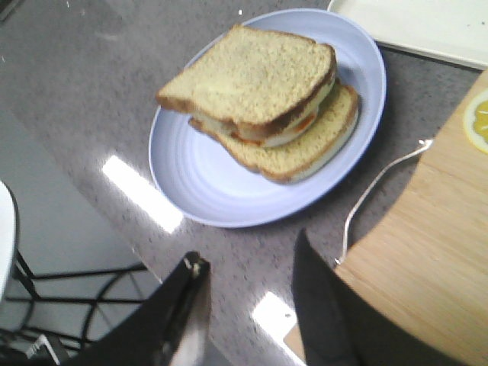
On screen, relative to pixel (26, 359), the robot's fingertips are higher.
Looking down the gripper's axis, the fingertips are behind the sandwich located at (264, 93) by 19.5 centimetres.
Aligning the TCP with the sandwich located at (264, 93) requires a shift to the right.
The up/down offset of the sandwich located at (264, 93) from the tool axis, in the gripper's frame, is 2.8 centimetres up.
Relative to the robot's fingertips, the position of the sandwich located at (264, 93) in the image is higher.
